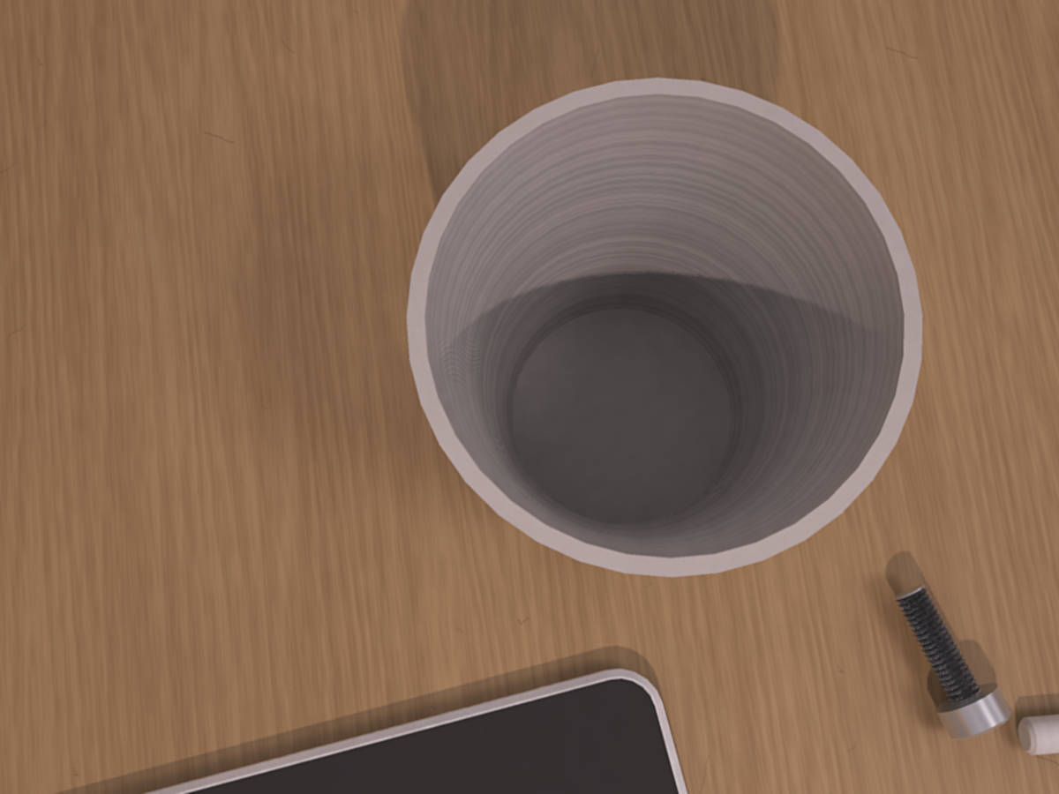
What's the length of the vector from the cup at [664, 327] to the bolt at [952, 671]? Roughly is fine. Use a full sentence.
Measured point to point, the cup at [664, 327] and the bolt at [952, 671] are 10 cm apart.
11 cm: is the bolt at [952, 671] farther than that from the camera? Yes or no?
Yes.
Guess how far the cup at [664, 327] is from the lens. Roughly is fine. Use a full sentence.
Along the camera's viewing axis, the cup at [664, 327] is 28 cm out.
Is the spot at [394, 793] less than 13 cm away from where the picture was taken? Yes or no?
No.
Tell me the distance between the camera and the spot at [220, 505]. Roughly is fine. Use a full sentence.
The camera depth at the spot at [220, 505] is 27 cm.
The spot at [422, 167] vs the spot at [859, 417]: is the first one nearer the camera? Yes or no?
No.
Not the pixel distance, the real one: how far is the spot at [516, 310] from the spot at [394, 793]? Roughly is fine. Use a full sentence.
From the spot at [516, 310] to the spot at [394, 793] it is 11 cm.
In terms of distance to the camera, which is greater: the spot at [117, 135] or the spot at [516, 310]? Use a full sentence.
For the spot at [117, 135] versus the spot at [516, 310], the deeper object is the spot at [117, 135].
